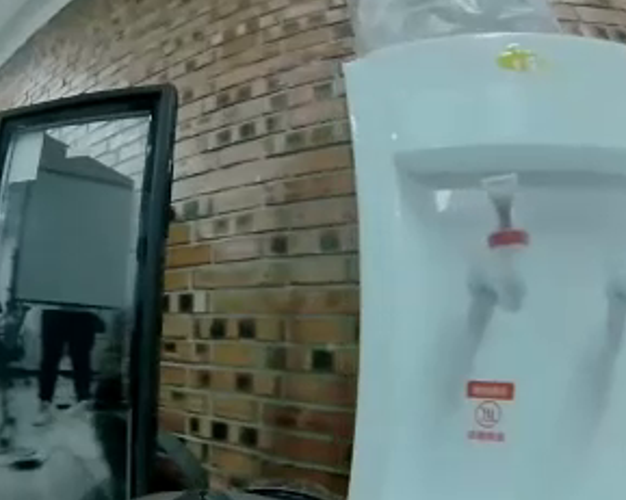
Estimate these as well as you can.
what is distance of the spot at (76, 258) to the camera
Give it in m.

0.450

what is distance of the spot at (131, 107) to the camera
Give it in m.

0.521

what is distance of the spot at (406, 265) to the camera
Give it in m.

0.239

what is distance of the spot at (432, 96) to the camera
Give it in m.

0.255

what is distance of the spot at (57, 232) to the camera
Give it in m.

0.452

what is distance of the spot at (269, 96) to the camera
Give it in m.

0.823

